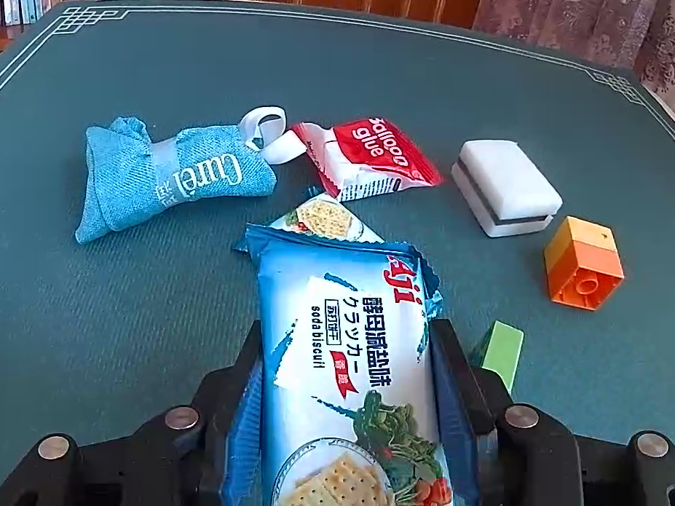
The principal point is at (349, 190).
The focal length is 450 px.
<question>Using the camera axes x right, y down, z forward, what are the x, y, z coordinates of the blue cracker packet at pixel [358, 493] in cm?</question>
<answer>(0.1, 6.1, 8.5)</answer>
